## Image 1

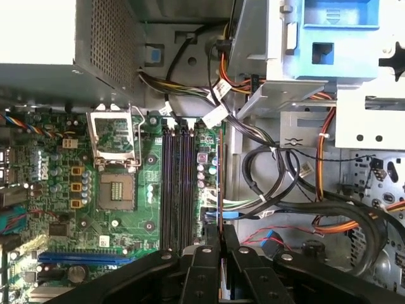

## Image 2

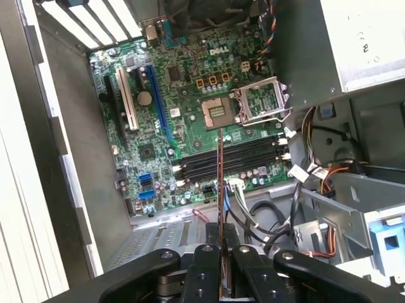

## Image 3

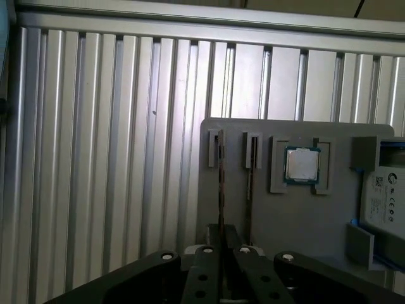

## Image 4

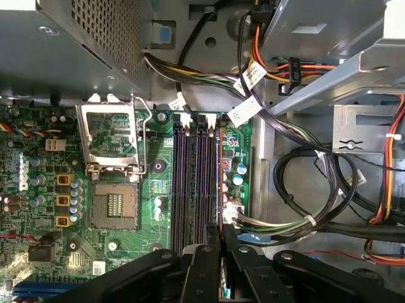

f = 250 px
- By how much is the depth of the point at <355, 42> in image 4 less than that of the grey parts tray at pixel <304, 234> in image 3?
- 86 mm
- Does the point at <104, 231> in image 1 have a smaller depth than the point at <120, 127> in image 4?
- no
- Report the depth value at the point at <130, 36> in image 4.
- 170 mm
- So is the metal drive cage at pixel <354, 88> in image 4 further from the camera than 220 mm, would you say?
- no
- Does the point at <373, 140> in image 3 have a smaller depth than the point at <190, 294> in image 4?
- no
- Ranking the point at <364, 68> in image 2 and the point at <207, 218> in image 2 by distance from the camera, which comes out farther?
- the point at <207, 218> in image 2
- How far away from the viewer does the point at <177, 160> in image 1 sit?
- 277 mm
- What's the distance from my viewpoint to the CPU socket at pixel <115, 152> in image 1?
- 282 mm
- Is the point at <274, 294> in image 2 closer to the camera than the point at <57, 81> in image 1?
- yes
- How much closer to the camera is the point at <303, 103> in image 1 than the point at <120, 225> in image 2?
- 136 mm
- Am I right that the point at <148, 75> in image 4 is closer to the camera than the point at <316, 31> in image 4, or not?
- no
